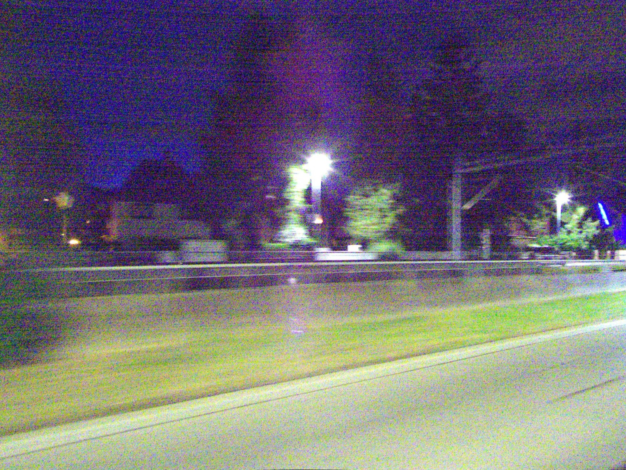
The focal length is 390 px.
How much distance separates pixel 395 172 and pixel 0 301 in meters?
25.0

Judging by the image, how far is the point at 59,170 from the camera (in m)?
11.0

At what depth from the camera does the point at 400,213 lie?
29.3 m

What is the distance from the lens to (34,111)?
4.40m

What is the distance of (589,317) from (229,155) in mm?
16703

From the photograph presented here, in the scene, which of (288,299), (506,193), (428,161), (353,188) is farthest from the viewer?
(506,193)

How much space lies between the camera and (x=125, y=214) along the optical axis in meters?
33.2

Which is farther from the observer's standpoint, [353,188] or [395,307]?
[353,188]

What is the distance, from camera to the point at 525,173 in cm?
3662

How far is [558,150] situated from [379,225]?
12.2m

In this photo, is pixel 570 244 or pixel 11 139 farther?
pixel 570 244

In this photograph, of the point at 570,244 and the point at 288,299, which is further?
the point at 570,244

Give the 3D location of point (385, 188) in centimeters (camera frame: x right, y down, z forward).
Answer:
(491, -303, 2633)

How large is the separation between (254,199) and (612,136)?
1650cm

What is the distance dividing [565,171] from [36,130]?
49551 millimetres

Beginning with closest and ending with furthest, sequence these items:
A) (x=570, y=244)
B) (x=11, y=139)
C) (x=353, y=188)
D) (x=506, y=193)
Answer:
(x=11, y=139), (x=353, y=188), (x=506, y=193), (x=570, y=244)

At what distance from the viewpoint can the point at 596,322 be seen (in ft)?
23.0

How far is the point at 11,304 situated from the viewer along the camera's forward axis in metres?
3.83

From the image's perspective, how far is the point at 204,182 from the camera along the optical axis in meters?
22.6

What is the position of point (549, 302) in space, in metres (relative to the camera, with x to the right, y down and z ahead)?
(5.31, 1.46, 8.73)

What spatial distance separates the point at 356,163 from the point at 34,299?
25.5 meters

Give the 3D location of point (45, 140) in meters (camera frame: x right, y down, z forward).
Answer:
(-3.35, -1.13, 4.78)

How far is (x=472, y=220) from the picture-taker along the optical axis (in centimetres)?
3046
